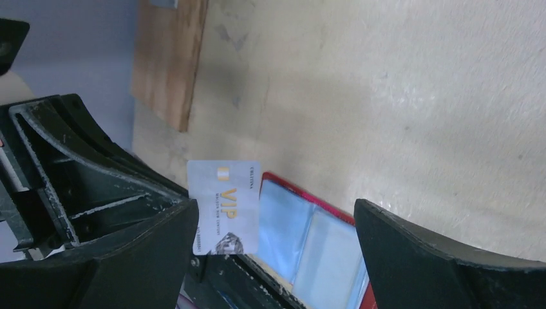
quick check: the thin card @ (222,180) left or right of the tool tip Hmm, left.
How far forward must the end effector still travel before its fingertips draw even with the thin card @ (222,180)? It's 5.1 centimeters.
